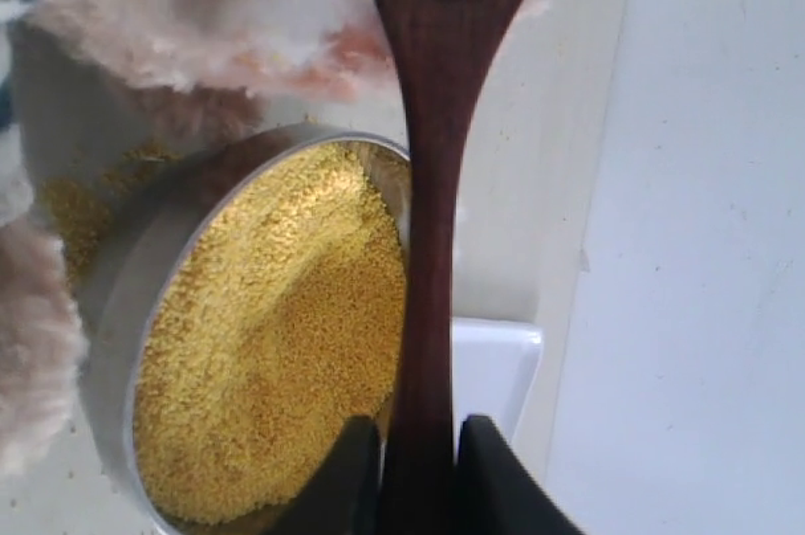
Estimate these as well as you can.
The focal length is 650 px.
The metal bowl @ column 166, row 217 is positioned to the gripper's left.
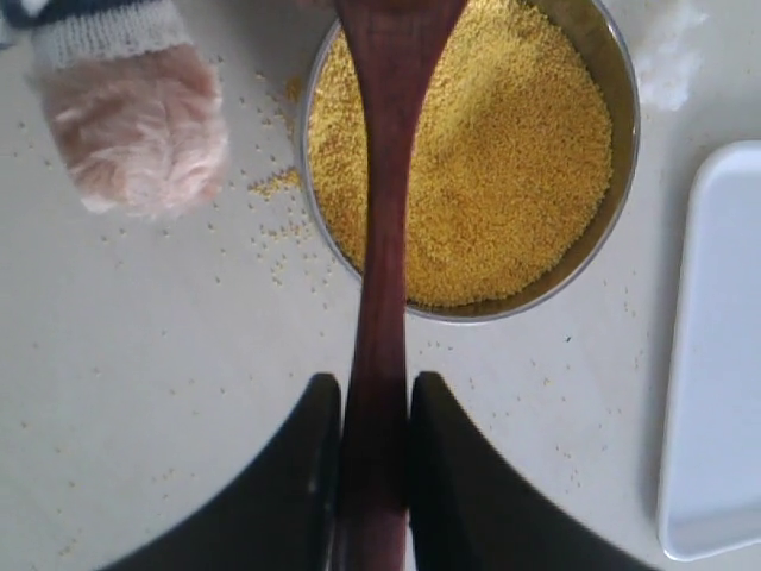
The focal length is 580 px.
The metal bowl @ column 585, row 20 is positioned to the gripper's right.
